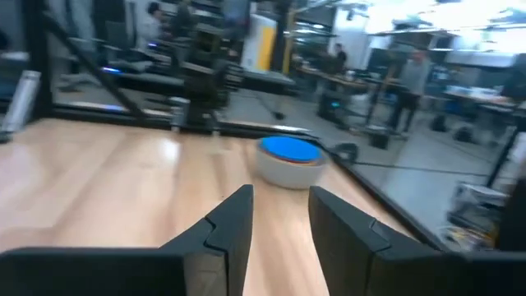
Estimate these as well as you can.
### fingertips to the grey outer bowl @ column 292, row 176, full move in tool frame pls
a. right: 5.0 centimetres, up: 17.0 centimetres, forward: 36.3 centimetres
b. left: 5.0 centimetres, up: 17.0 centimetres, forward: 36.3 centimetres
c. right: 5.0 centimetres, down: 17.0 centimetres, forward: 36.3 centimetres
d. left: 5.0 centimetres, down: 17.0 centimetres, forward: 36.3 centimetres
c. right: 5.0 centimetres, down: 17.0 centimetres, forward: 36.3 centimetres

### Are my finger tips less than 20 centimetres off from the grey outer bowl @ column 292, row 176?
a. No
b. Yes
a. No

